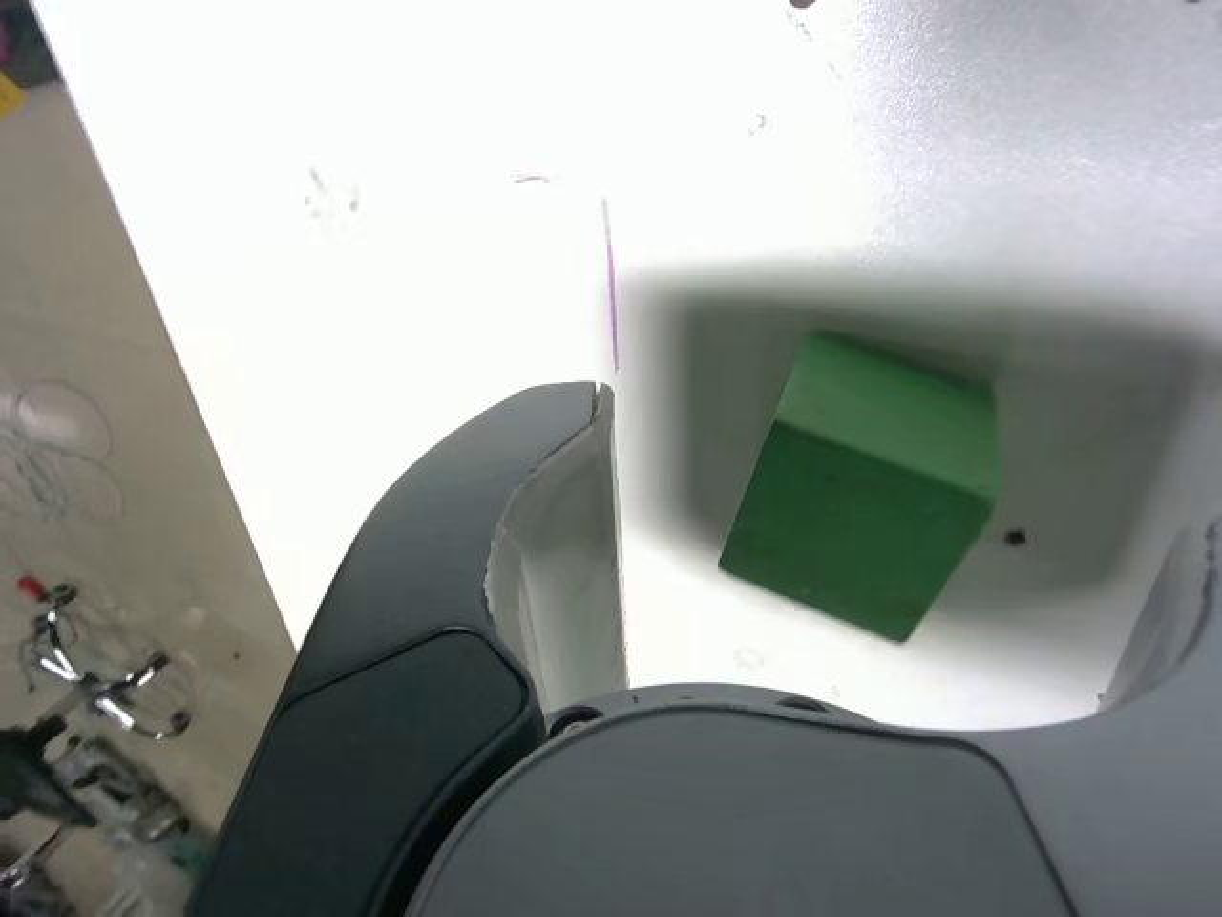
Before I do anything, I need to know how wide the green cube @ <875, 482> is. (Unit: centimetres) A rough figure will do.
Roughly 4 cm.
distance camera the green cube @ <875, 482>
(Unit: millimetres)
Somewhere near 132 mm.
